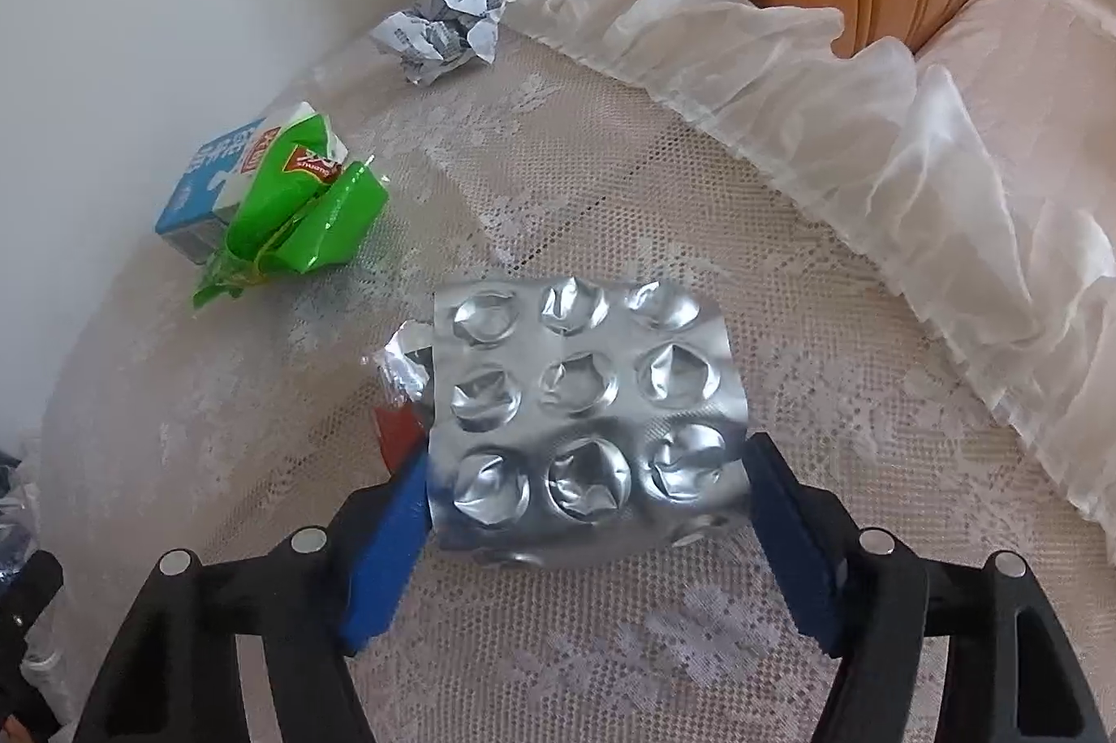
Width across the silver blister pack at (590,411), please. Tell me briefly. Around 0.069 meters across.
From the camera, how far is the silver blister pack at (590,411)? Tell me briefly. 0.104 meters from the camera.
